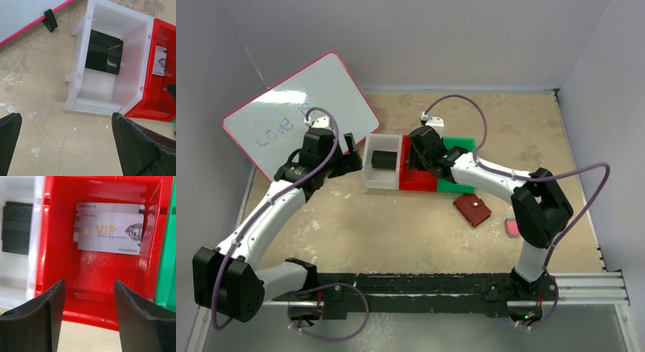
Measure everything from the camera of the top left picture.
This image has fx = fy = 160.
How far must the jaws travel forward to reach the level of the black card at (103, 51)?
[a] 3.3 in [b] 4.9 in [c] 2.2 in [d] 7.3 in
d
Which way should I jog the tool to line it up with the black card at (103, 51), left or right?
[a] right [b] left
a
